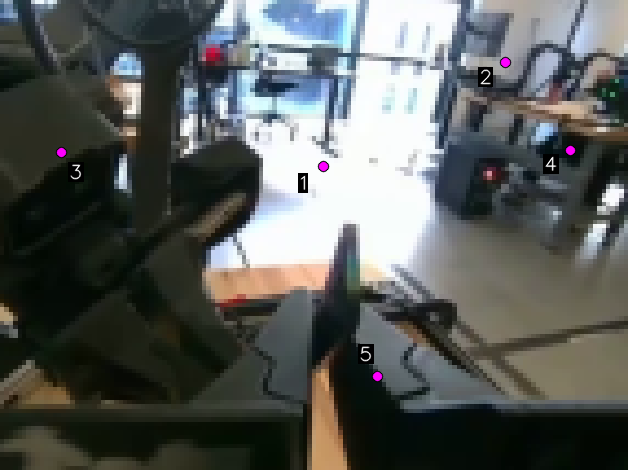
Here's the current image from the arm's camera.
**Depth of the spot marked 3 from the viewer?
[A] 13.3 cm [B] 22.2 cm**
[A] 13.3 cm

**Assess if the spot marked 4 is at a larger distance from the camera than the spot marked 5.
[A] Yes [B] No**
[A] Yes

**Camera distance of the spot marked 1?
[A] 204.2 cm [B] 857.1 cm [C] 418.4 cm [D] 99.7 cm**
[C] 418.4 cm

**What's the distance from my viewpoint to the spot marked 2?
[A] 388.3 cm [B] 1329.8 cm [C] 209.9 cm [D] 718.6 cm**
[A] 388.3 cm

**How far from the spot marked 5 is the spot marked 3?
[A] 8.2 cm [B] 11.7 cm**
[B] 11.7 cm

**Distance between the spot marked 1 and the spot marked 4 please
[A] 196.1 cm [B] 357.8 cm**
[A] 196.1 cm

